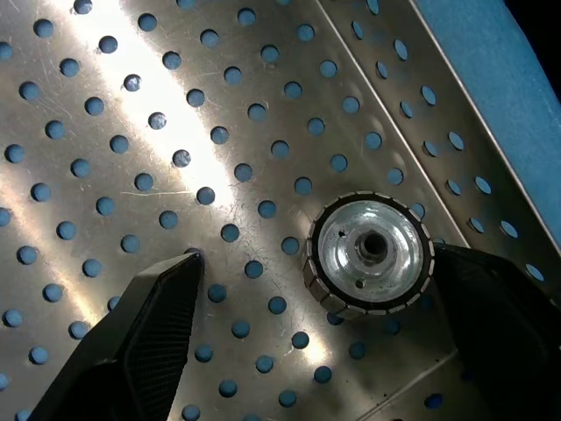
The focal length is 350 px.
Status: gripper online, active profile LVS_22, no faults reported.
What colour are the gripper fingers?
The gripper fingers are black.
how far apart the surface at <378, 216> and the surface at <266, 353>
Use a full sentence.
From the surface at <378, 216> to the surface at <266, 353> it is 5.7 centimetres.
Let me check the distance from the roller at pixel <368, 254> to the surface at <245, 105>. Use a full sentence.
The direct distance between the roller at pixel <368, 254> and the surface at <245, 105> works out to 6.3 centimetres.
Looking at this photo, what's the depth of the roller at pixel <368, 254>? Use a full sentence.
The z-distance from the camera to the roller at pixel <368, 254> is 9.5 centimetres.
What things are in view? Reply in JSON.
["round metal part with a central hole", "perforated metal surface", "two black gripper fingers", "blue surface"]
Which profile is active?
LVS_22
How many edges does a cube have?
A cube has 12 edges.
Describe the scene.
A round metal part with a hole in its centre and a ridged, segmented rim sits on a perforated metal surface. Two black gripper fingers reach in from the lower left and the right, with the right one close to the part. A blue surface shows beyond the metal's edge at the upper right and through the holes.
